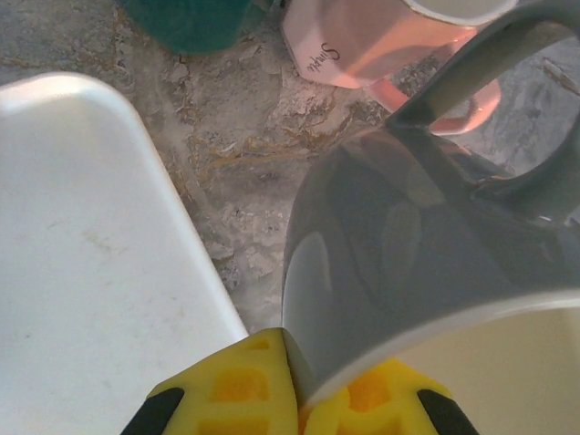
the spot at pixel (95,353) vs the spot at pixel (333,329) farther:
the spot at pixel (95,353)
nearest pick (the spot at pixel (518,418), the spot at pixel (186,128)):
the spot at pixel (518,418)
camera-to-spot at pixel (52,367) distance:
7.3 in
